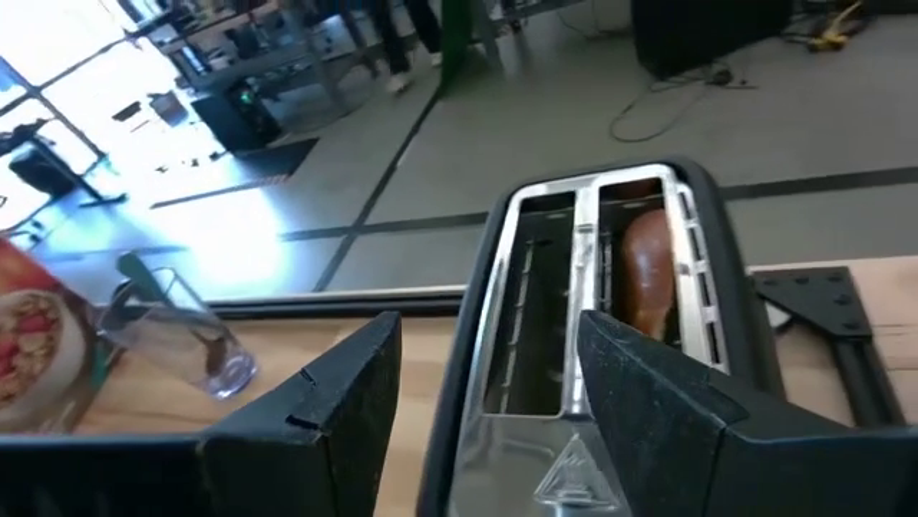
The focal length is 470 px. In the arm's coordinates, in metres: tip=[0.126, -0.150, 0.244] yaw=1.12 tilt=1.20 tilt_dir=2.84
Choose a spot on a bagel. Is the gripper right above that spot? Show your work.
Bagel: at (649, 269)
Where the gripper would land: (571, 469)
Offset right in the image ≈ 0.049 m
Offset up in the image ≈ 0.083 m
Image right, in the arm's axes = (cos(yaw), sin(yaw)) = (cos(1.12), sin(1.12)) = (0.436, 0.900)
Image up, in the arm's axes = (-sin(yaw), cos(yaw)) = (-0.900, 0.436)
Move = offset right × image right + offset up × image up = 0.049 × (0.436, 0.900) + 0.083 × (-0.900, 0.436) = (-0.053, 0.080) m
New position = tip + move = (0.126, -0.150) + (-0.053, 0.080) = (0.073, -0.070) m
Length of the move = √((-0.053)² + 0.080²) = 0.096 m
Lined up (within 0.02 m)? 0.096 ≥ 0.02, so no
